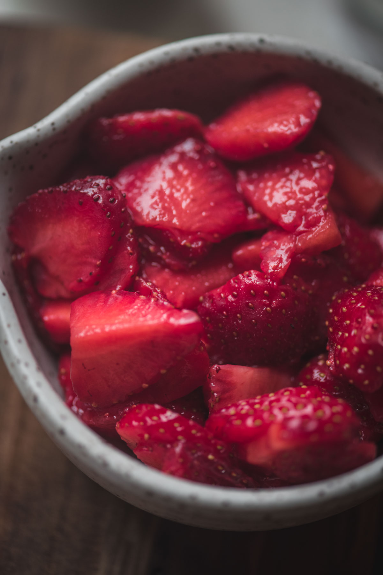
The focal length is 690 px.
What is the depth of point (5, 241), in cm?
16.2
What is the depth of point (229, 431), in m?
0.139
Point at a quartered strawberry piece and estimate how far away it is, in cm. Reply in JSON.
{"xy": [294, 434], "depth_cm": 13.1}
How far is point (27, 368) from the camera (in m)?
0.143
